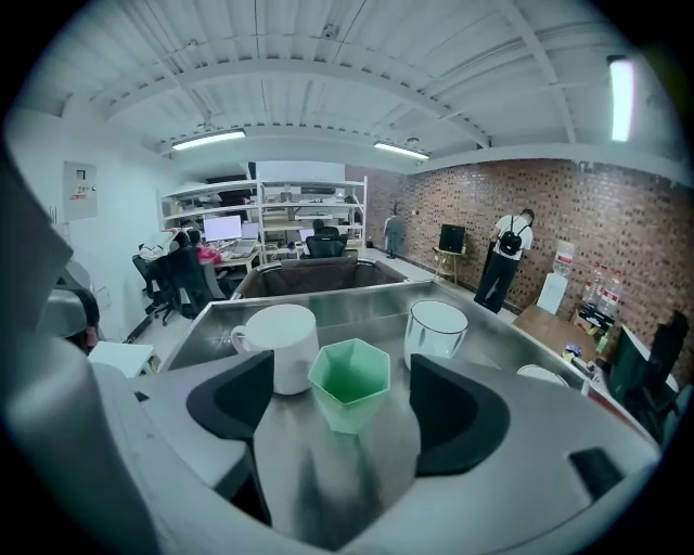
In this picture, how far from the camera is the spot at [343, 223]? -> 3.16 m
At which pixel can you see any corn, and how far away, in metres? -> not in view
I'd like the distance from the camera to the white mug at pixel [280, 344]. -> 0.16 m
